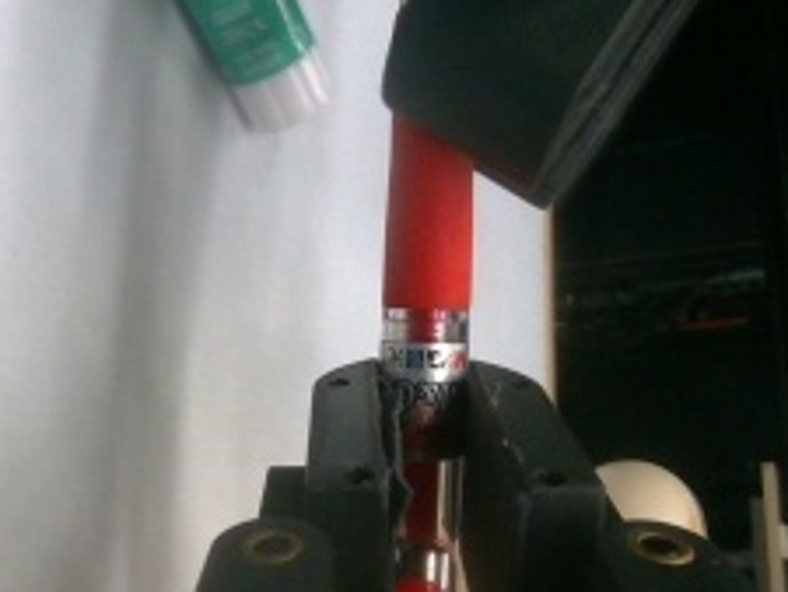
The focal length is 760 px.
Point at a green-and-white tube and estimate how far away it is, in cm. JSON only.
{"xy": [257, 40], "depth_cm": 18.3}
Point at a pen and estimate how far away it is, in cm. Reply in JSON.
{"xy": [429, 232], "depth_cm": 8.8}
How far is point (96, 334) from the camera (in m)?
0.157
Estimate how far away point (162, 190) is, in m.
0.177
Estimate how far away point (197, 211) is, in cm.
18.7
